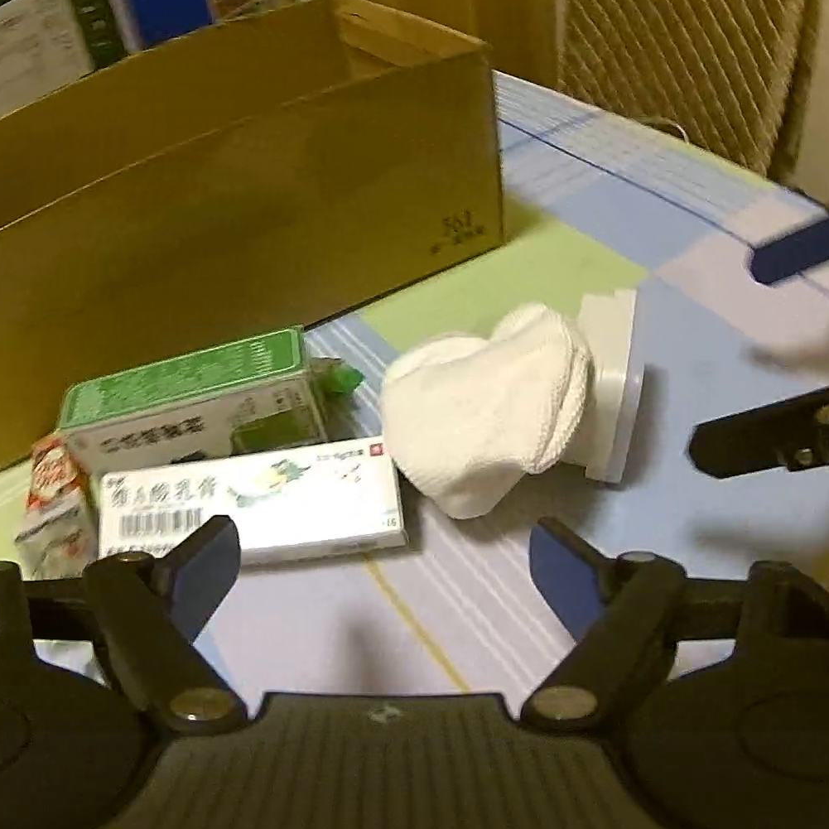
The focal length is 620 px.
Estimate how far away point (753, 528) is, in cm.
21.7
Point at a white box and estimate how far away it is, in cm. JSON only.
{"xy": [310, 499], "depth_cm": 23.0}
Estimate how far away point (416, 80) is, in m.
0.272
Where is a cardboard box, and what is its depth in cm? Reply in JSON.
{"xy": [274, 170], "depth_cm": 27.1}
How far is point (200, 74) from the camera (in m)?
0.413
